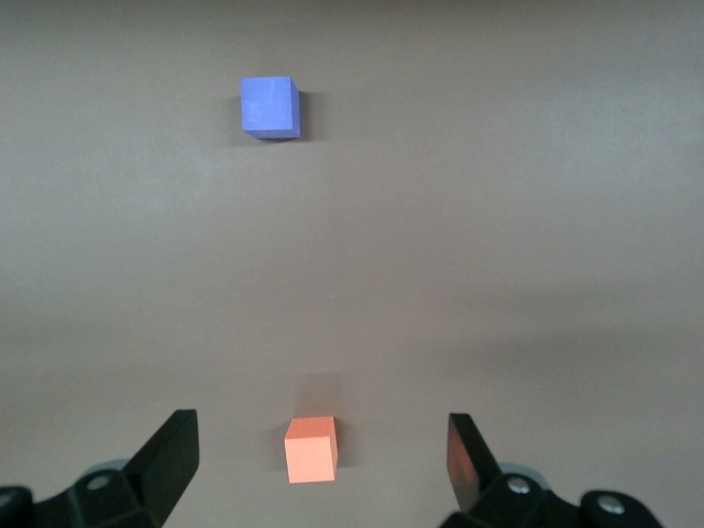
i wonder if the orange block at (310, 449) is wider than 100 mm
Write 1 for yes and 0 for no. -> 0
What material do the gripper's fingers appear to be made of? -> Black plastic or metal
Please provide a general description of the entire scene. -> Two small blocks, one blue and one orange, rest on a plain greyish surface. The orange block lies near the bottom between two dark gripper fingers, while the blue block lies farther away near the top. Soft shadows surround both blocks.
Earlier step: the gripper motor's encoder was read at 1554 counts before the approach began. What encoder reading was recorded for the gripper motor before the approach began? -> The recorded encoder reading was 1554 counts.
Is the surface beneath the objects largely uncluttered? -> Yes, it is.
